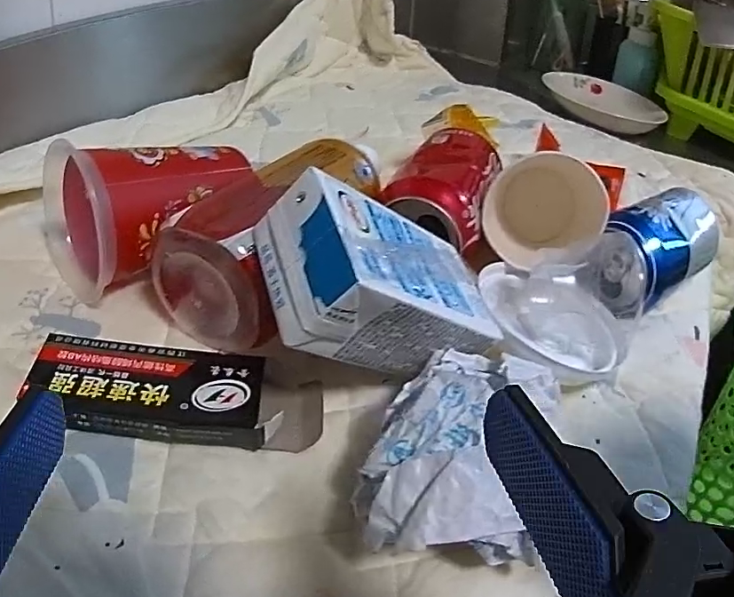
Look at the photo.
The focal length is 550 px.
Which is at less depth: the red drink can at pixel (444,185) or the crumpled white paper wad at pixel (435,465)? the crumpled white paper wad
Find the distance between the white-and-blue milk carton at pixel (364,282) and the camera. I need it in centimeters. about 18.8 centimeters
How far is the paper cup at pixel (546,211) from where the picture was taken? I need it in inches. about 12.4 inches
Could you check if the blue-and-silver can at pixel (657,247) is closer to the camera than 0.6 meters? yes
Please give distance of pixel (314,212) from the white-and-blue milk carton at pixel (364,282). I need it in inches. about 1.6 inches
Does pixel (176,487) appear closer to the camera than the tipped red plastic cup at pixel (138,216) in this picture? yes
